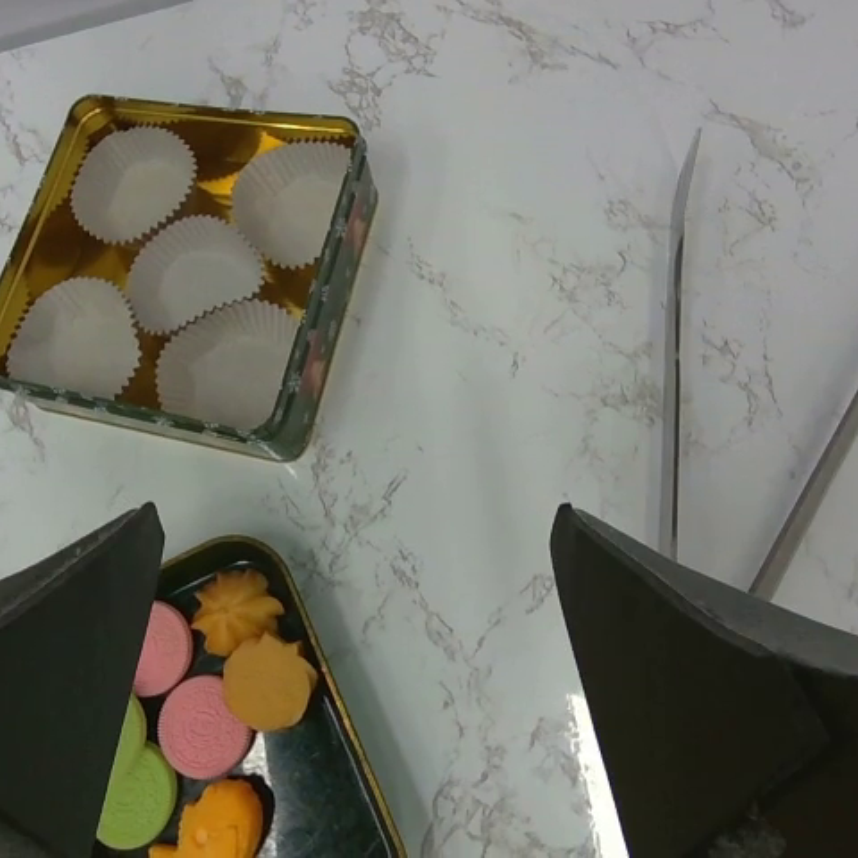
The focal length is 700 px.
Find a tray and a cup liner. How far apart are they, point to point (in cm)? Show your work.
Tray: at (52, 251), depth ≈ 38.4 cm
Cup liner: at (195, 267), depth ≈ 36.3 cm
Difference in the image plane ≈ 8.5 cm
Depth difference = 38.4 − 36.3 = 2.1 cm
Straight-line distance = √(difference in the image plane² + depth difference²) = √(8.5² + 2.1²) = 8.8 cm
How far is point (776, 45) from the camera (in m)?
0.38
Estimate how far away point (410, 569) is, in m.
0.33
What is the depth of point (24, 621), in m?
0.09
